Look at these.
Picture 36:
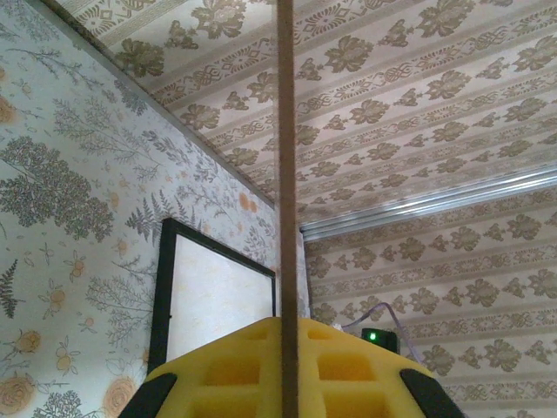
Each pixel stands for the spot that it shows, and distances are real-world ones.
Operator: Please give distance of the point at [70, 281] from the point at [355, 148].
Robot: 570 millimeters
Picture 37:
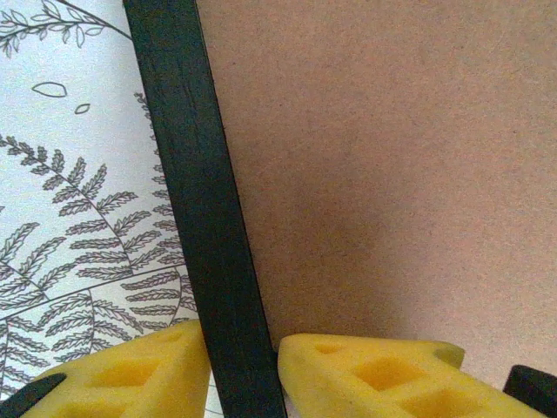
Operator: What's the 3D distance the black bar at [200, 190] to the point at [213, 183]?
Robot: 4 millimeters
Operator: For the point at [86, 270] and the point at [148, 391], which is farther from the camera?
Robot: The point at [86, 270]
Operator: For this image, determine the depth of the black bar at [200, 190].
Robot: 81 millimeters
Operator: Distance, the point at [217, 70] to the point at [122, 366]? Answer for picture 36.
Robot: 418 millimeters
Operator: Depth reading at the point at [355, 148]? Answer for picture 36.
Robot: 720 millimeters
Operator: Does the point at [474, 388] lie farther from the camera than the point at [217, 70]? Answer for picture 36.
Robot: Yes
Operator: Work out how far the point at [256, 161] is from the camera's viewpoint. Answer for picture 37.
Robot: 91 millimeters
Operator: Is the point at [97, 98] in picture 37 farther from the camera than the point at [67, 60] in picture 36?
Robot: No
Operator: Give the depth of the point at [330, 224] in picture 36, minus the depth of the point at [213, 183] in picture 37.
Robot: 954 millimeters
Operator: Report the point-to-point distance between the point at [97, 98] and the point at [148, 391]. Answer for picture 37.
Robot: 74 millimeters
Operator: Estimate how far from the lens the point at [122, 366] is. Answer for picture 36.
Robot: 363 millimeters
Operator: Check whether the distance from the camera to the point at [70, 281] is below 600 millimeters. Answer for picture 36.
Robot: Yes
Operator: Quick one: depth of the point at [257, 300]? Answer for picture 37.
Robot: 84 millimeters
